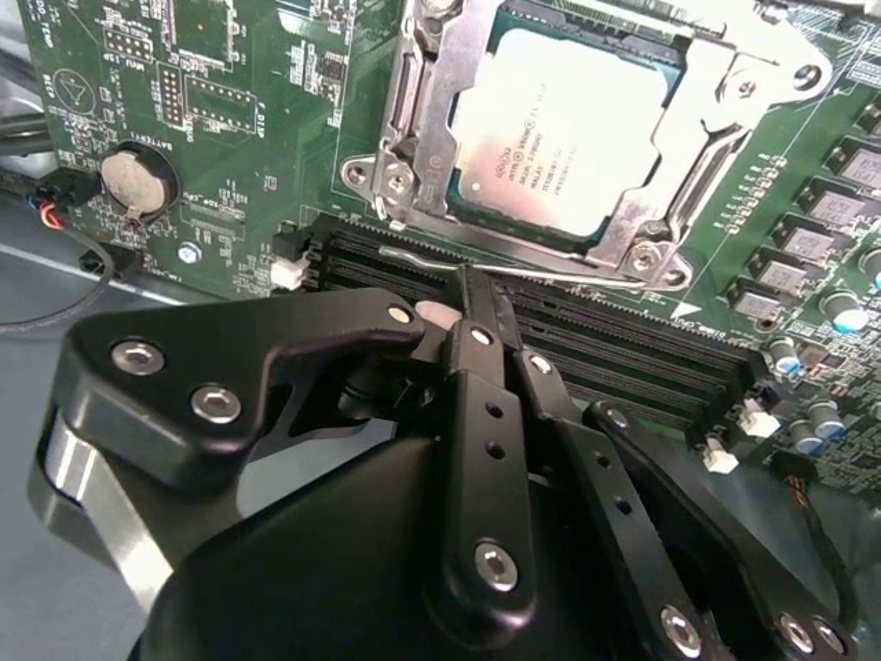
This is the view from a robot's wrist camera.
In relation to the motherboard socket, is the cpu right or left in the image? Right
Does the cpu have a width above 2.7 centimeters? Reply YES or NO. YES
